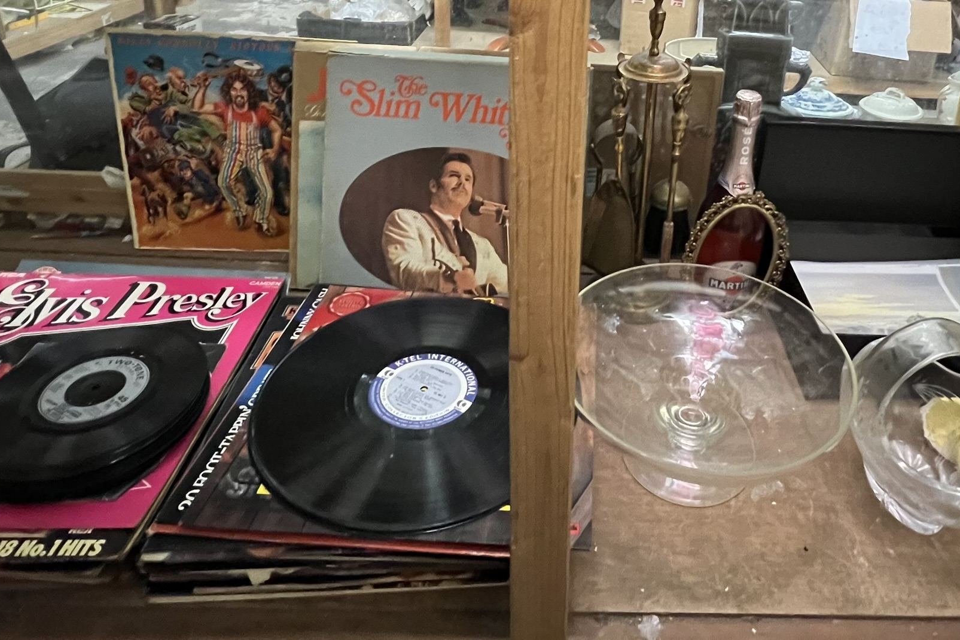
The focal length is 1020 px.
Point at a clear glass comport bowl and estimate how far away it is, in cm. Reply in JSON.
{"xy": [706, 380], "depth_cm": 99.9}
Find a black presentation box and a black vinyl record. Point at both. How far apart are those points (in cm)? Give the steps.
Black presentation box: pixel (880, 194), depth ≈ 116.6 cm
Black vinyl record: pixel (390, 419), depth ≈ 85.5 cm
Difference in the image plane ≈ 54.2 cm
Depth difference = 116.6 - 85.5 = 31.1 cm
Straight-line distance = √(difference in the image plane² + depth difference²) = √(54.2² + 31.1²) = 62.5 cm
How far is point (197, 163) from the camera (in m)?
1.147
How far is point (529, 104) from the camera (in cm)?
52.8
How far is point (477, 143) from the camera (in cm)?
106.5
